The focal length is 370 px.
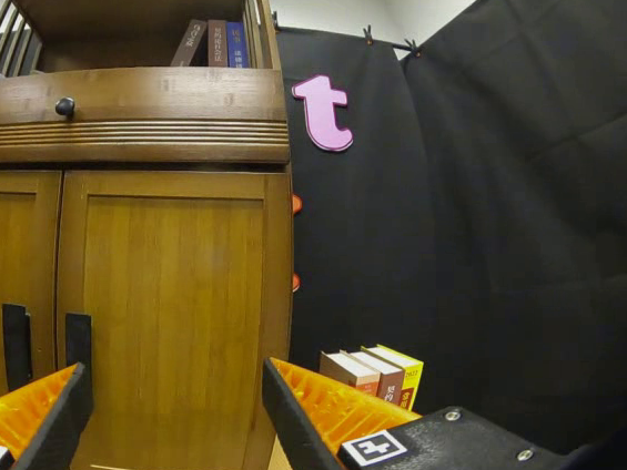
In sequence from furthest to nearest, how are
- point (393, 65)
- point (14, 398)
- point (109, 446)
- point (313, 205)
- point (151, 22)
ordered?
point (393, 65), point (313, 205), point (151, 22), point (109, 446), point (14, 398)

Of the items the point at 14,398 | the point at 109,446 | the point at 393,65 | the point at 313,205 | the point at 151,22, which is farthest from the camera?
the point at 393,65

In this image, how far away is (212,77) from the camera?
0.427 meters

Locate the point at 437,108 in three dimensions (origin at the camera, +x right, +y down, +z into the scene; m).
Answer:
(0.485, -0.476, 1.166)

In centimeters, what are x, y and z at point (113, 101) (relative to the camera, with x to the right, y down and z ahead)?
(-24.9, -20.0, 37.8)

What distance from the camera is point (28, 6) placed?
1.663 ft

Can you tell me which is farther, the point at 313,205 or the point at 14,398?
the point at 313,205

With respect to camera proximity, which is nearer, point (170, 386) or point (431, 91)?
point (170, 386)

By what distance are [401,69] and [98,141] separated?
1.243 metres

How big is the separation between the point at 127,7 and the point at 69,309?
837 mm

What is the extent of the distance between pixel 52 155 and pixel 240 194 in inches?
9.69

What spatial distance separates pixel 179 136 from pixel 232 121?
73 millimetres

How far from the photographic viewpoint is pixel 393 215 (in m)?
1.141

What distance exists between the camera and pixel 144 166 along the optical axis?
15.36 inches

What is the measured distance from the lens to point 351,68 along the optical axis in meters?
1.182

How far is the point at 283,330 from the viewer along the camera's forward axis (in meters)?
0.424

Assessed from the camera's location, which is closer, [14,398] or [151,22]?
[14,398]

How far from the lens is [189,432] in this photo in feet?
1.282

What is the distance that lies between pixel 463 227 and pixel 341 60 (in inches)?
30.46

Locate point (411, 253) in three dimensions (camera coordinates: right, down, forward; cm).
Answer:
(32.6, 7.1, 114.5)

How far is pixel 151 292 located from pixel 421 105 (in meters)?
1.210

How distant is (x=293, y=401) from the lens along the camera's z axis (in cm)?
12.3

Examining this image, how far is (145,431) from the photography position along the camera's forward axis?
14.72 inches
